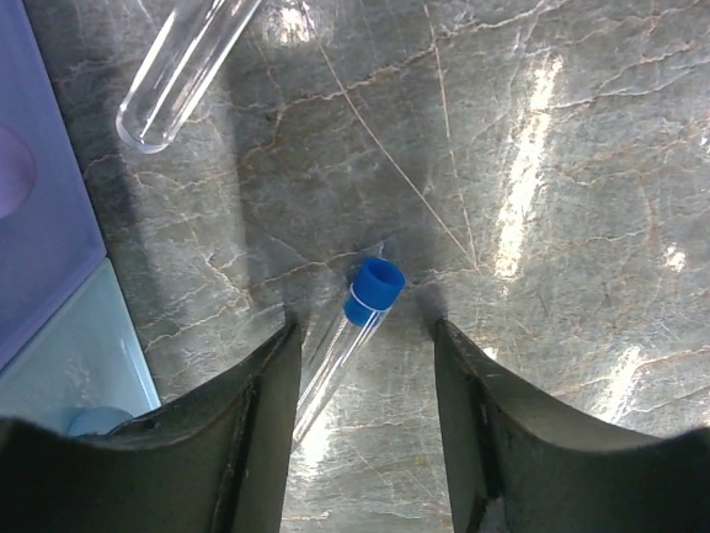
**Question:** quick check: pixel x=183, y=379 or pixel x=463, y=404 closer to cam?
**Answer:** pixel x=463, y=404

**Question:** quick check: pixel x=343, y=101 or pixel x=617, y=293 closer to cam?
**Answer:** pixel x=343, y=101

**Question:** quick check: pixel x=356, y=140 or pixel x=202, y=494 closer to cam?
**Answer:** pixel x=202, y=494

